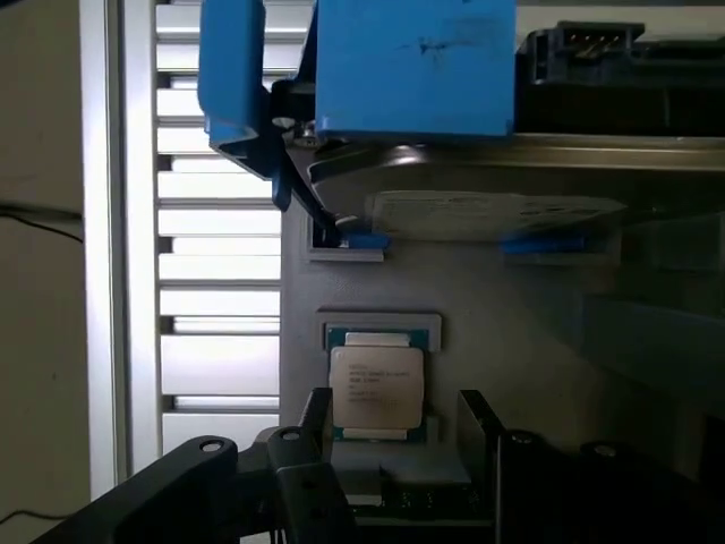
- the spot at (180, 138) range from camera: 217 mm.
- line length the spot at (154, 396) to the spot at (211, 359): 35 mm.
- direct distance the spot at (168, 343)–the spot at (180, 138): 101 mm.
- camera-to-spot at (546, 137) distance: 63 mm.
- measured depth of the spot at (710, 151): 64 mm.
